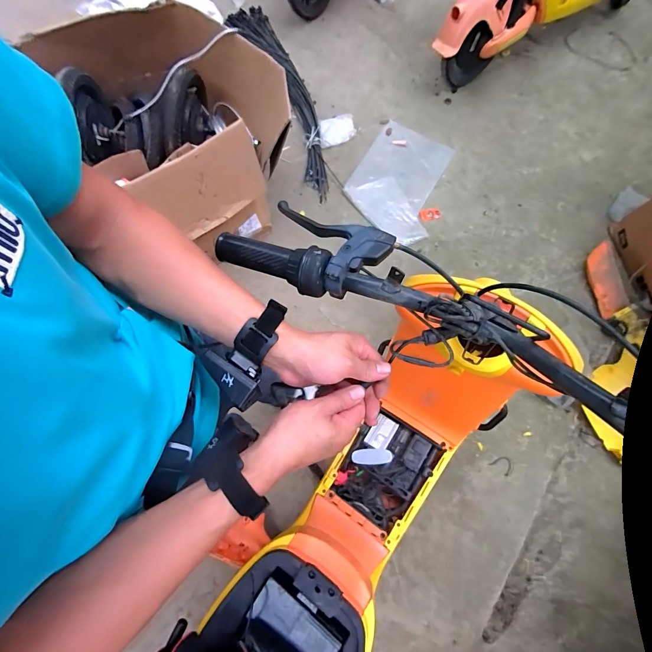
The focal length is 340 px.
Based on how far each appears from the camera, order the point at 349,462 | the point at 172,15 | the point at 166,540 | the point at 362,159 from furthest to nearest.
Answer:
1. the point at 362,159
2. the point at 172,15
3. the point at 349,462
4. the point at 166,540

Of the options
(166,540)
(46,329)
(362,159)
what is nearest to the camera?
(46,329)

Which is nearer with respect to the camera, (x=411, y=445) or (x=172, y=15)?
(x=411, y=445)

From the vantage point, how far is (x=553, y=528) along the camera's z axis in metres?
1.170

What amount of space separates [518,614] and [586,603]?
0.234 meters

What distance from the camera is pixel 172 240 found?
33.1cm

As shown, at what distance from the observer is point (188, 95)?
131.1 centimetres

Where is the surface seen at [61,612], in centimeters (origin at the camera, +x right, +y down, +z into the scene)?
(-18.6, 20.1, 23.8)

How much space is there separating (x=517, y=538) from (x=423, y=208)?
1344 millimetres

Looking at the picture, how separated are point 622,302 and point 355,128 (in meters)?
1.431

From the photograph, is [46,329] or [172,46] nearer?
[46,329]

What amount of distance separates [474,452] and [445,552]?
0.348m

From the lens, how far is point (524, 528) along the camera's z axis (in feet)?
3.828

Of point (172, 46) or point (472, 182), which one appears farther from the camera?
point (472, 182)

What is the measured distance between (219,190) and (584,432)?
5.141 feet

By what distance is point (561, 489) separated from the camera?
1194mm

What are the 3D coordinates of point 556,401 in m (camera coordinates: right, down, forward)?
(0.857, 0.280, 1.257)

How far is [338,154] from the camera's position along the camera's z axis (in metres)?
1.618

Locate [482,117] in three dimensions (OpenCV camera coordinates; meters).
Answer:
(0.807, -1.072, 1.741)

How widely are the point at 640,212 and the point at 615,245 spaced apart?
0.175 m

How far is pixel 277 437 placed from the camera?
12.68 inches

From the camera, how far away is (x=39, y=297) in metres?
0.184

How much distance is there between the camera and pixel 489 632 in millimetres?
1081
